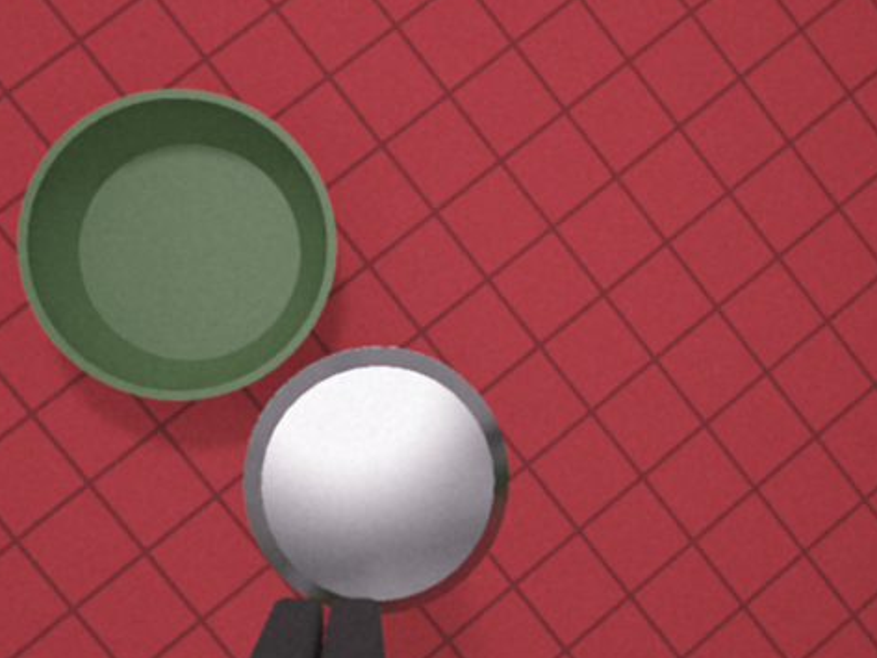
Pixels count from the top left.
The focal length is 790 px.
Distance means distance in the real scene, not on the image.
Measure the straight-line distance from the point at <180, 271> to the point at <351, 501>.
roughly 15.1 cm
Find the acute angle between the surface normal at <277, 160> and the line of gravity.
roughly 62 deg
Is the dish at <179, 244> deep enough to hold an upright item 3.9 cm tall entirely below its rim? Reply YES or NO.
NO
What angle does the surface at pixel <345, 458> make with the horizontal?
roughly 0 deg
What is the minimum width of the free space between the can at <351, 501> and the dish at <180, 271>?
roughly 0.8 cm
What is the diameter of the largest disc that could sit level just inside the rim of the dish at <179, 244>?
roughly 9.5 cm
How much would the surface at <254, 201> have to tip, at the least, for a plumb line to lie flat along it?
roughly 90 deg
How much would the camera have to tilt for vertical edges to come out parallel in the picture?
roughly 82 deg
